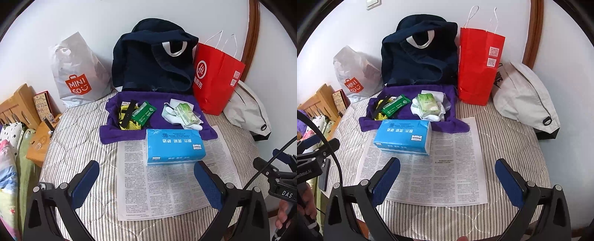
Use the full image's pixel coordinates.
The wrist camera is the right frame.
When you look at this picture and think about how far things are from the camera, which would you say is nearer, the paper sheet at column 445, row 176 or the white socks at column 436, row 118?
the paper sheet

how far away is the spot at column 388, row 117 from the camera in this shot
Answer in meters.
0.377m

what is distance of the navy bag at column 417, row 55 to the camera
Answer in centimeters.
38.9cm

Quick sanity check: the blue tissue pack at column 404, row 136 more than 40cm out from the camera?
no

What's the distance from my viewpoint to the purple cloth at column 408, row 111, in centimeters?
40.5cm

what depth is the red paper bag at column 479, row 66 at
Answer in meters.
0.308m

